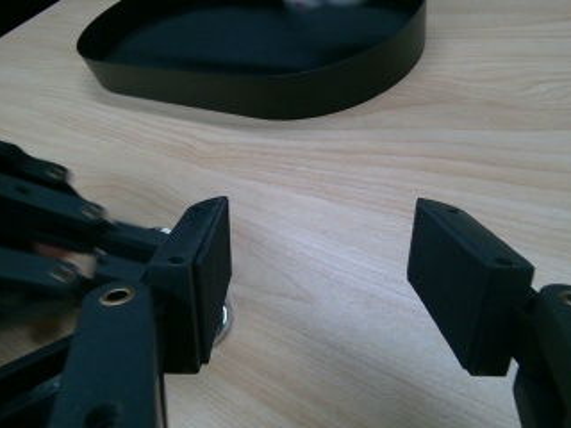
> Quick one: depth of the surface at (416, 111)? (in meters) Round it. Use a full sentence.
The camera depth at the surface at (416, 111) is 0.21 m.
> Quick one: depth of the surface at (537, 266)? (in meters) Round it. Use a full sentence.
The camera depth at the surface at (537, 266) is 0.14 m.
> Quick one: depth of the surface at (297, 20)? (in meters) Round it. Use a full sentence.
The camera depth at the surface at (297, 20) is 0.32 m.
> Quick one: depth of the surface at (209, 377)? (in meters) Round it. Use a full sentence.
The camera depth at the surface at (209, 377) is 0.14 m.
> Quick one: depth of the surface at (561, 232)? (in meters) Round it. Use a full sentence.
The camera depth at the surface at (561, 232) is 0.15 m.
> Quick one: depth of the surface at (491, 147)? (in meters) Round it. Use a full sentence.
The camera depth at the surface at (491, 147) is 0.18 m.
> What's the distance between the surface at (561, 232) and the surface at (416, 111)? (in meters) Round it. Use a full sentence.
The straight-line distance between the surface at (561, 232) and the surface at (416, 111) is 0.10 m.
